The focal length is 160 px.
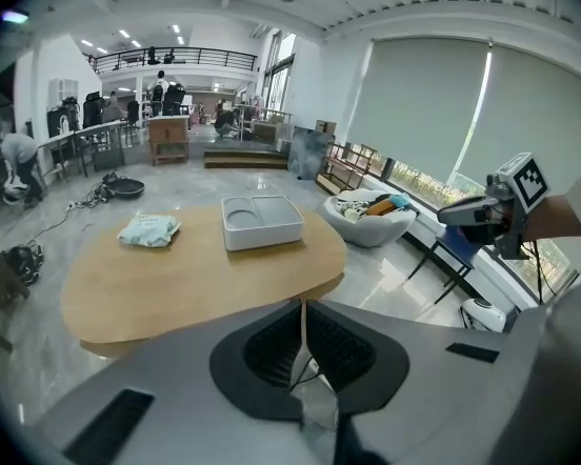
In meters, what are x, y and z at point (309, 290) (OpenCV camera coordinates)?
(0.054, 0.169, 0.442)

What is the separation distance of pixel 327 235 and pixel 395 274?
0.974 metres

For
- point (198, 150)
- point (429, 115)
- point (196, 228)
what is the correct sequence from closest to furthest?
1. point (196, 228)
2. point (429, 115)
3. point (198, 150)

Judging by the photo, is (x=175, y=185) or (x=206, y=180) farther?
(x=206, y=180)

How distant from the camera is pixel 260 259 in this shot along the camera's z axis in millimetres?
495

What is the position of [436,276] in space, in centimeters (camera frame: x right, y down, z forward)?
(147.7, 47.2, 123.3)

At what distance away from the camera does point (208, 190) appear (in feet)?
5.674

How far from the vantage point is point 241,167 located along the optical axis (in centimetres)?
253.2

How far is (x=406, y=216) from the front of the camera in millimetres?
1175

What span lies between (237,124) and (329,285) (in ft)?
13.586

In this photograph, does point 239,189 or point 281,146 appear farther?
point 281,146

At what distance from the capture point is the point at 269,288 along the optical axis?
420 millimetres

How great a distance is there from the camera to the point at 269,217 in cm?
52.9

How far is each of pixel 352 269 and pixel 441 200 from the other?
1577 mm

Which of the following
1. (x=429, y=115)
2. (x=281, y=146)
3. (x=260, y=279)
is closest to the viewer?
(x=260, y=279)

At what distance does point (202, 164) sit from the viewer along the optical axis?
2.403 meters

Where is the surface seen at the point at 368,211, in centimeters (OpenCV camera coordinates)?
(76.1, -19.7, 142.8)

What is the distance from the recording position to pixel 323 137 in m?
2.195

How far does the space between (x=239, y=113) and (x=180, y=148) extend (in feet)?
5.601

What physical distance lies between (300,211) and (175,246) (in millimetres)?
545

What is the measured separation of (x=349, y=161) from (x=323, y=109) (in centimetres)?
112.0

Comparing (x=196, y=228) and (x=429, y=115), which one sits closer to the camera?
(x=196, y=228)

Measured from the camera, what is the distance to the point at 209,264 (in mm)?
441
